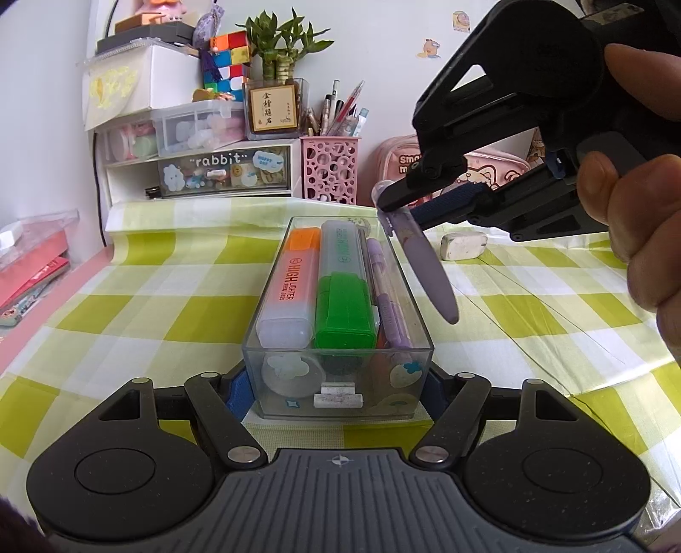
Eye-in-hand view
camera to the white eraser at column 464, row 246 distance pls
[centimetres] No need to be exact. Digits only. 28
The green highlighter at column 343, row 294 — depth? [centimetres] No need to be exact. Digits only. 13
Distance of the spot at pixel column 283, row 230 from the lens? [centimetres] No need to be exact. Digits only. 32
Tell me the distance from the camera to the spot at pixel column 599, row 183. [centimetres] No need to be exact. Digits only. 7
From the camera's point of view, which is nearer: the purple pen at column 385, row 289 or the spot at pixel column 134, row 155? purple pen at column 385, row 289
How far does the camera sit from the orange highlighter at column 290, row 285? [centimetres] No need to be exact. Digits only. 14
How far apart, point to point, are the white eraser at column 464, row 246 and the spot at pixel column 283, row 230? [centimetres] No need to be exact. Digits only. 18
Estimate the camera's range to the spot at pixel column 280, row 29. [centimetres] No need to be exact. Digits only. 31
